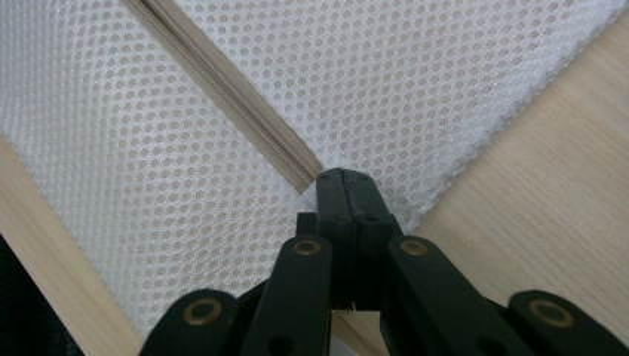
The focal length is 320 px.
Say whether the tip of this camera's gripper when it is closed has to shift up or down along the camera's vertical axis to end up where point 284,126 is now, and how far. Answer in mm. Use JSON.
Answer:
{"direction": "up", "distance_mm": 25}

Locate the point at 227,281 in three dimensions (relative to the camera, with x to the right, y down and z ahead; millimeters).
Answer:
(-29, 34, 107)

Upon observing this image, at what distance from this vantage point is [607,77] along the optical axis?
0.339 ft

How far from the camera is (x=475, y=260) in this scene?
10.3cm

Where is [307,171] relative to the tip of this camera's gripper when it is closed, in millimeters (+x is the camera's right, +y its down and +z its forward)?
(-11, -9, 1)

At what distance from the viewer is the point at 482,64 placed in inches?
4.21

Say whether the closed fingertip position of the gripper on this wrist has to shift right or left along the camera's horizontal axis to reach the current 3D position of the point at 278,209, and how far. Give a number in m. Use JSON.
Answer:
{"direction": "left", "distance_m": 0.021}

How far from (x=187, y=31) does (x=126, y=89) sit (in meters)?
0.033

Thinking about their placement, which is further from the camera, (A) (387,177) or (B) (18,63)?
(B) (18,63)

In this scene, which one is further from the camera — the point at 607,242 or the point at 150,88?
the point at 150,88

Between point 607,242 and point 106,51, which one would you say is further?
point 106,51

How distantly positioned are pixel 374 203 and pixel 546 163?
66 millimetres

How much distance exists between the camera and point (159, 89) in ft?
0.409

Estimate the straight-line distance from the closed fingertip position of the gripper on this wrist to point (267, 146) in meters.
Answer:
0.031

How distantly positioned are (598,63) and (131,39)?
0.554ft

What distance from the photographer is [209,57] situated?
12.3 cm

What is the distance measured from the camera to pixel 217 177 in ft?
0.385

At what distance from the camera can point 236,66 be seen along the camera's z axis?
12.1cm

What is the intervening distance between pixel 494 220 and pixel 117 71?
0.492ft

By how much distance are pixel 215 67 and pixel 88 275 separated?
0.094 m

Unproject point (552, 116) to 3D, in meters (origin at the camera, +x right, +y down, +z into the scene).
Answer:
(0.078, -0.020, 0.104)

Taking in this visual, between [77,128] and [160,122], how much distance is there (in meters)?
0.037

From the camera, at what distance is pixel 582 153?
0.102 m

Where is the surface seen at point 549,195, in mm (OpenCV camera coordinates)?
(75, 6, 102)

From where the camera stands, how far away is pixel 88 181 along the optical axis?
12.6 cm
